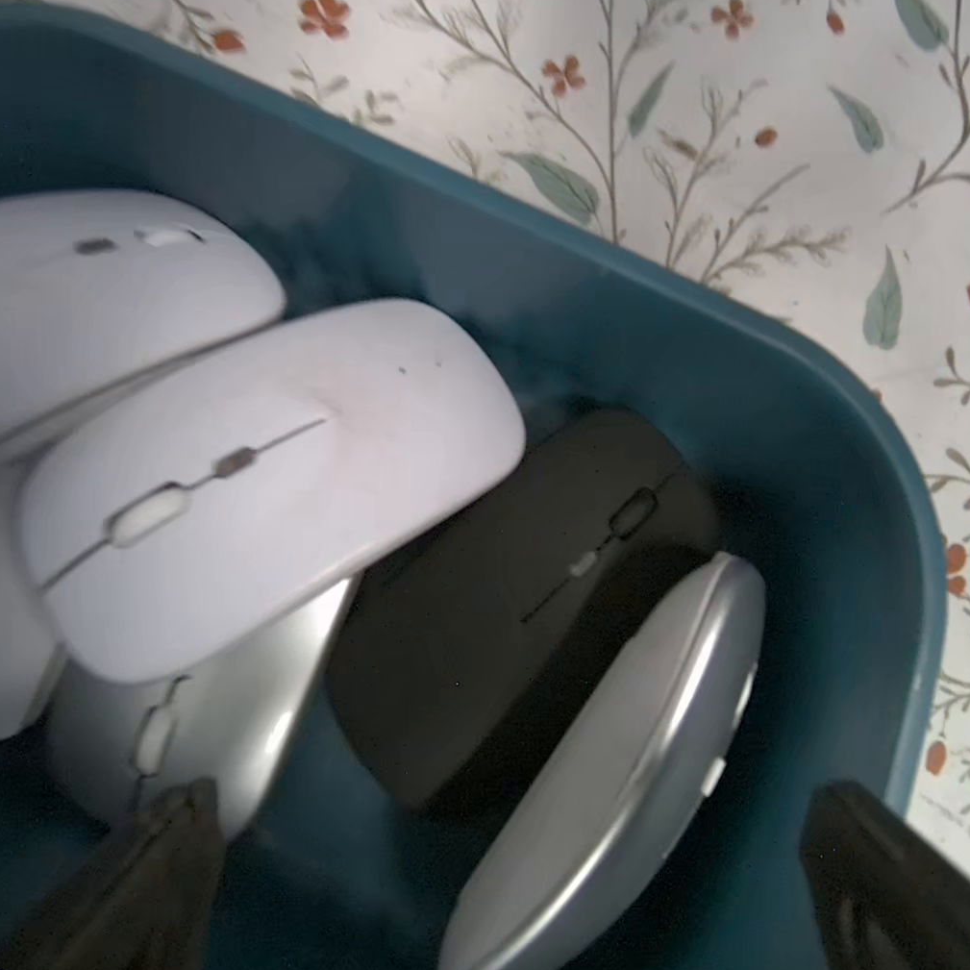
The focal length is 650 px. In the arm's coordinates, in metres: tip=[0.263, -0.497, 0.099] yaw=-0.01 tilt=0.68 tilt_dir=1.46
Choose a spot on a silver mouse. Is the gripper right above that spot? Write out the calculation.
Silver mouse: at (620, 775)
Spot straight below the gripper: (483, 729)
Error right in the image: about 0.024 m
Error up in the image: about -0.002 m
Image right, in the arm's axes = (cos(yaw), sin(yaw)) = (cos(-0.01), sin(-0.01)) = (1.000, -0.010)
Image up, in the arm's axes = (-sin(yaw), cos(yaw)) = (0.010, 1.000)
Move = error right * image right + error up * image up = 0.024 * (1.000, -0.010) + (-0.002) * (0.010, 1.000) = (0.024, -0.002) m
New position = tip + move = (0.263, -0.497) + (0.024, -0.002) = (0.287, -0.499) m
Length of the move = sqrt(0.024^2 + (-0.002)^2) = 0.024 m
Lined up (within 0.02 m)? 0.024 >= 0.02, so no
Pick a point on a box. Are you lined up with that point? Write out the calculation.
Box: at (827, 434)
Spot straight below the gripper: (483, 729)
Error right in the image: about 0.067 m
Error up in the image: about 0.060 m
Image right, in the arm's axes = (cos(yaw), sin(yaw)) = (cos(-0.01), sin(-0.01)) = (1.000, -0.010)
Image up, in the arm's axes = (-sin(yaw), cos(yaw)) = (0.010, 1.000)
Move = error right * image right + error up * image up = 0.067 * (1.000, -0.010) + 0.060 * (0.010, 1.000) = (0.068, 0.059) m
New position = tip + move = (0.263, -0.497) + (0.068, 0.059) = (0.331, -0.438) m
Length of the move = sqrt(0.068^2 + 0.059^2) = 0.090 m
Lined up (within 0.02 m)? 0.090 >= 0.02, so no
